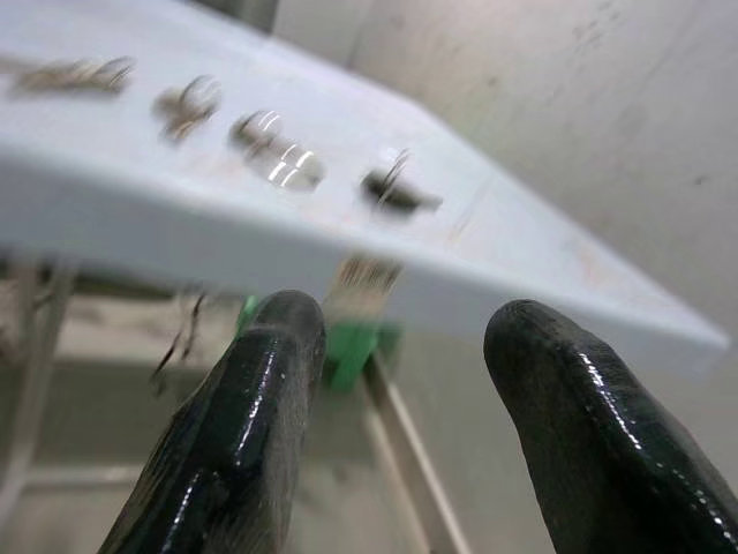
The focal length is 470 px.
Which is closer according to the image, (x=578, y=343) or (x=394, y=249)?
(x=578, y=343)

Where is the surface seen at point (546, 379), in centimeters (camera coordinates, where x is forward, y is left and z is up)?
(7.8, -2.8, -1.7)

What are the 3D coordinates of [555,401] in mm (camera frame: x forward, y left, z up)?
(73, -28, -20)

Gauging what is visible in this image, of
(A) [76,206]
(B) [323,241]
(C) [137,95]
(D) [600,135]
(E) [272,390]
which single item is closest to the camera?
(E) [272,390]

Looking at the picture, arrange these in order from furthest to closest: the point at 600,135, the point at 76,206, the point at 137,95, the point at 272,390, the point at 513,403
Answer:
1. the point at 600,135
2. the point at 137,95
3. the point at 76,206
4. the point at 513,403
5. the point at 272,390

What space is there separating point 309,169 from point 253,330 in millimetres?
239

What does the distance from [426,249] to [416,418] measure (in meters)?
0.908

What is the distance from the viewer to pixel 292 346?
0.073 m

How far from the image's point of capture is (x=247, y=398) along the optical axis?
62mm

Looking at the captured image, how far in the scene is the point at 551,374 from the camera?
75mm

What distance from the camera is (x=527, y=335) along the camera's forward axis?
87 millimetres

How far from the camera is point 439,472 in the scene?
3.306 feet

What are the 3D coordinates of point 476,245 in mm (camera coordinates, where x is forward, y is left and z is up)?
(328, -70, 21)

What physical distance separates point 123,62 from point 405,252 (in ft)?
0.750

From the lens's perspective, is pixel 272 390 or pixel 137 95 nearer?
pixel 272 390

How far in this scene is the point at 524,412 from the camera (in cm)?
8.6

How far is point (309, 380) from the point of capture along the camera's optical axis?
8.8 cm

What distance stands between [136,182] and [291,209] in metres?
0.075

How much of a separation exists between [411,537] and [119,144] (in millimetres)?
1008

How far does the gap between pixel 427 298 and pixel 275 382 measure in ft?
0.649

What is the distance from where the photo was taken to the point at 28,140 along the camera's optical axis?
0.579 feet

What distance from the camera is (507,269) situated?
31.2cm

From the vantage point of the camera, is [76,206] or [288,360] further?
[76,206]
